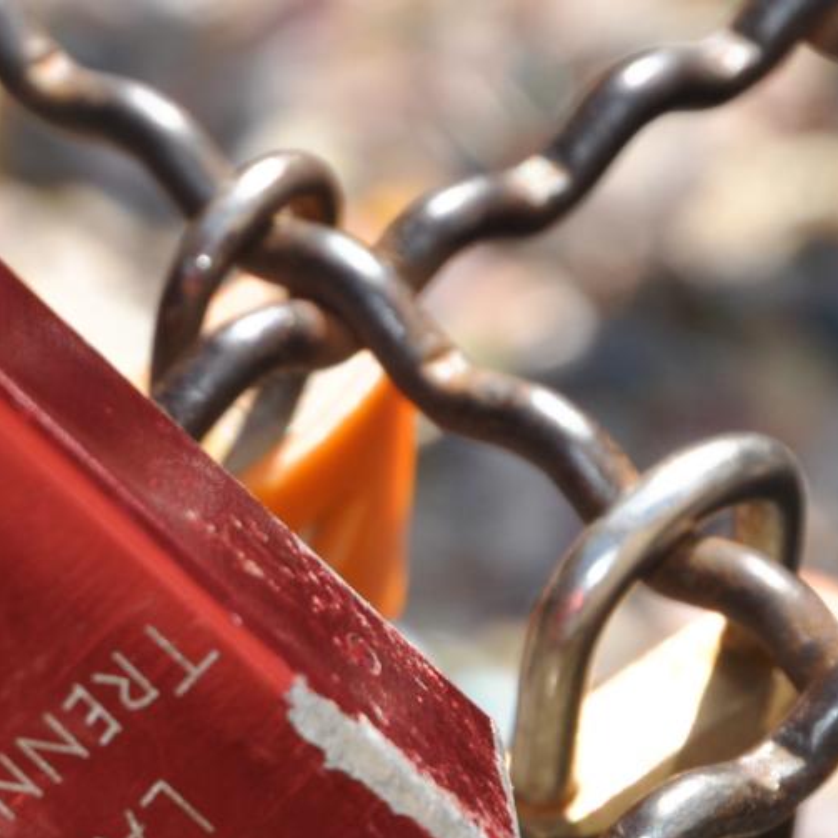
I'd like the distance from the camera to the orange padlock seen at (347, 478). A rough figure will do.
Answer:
21 cm
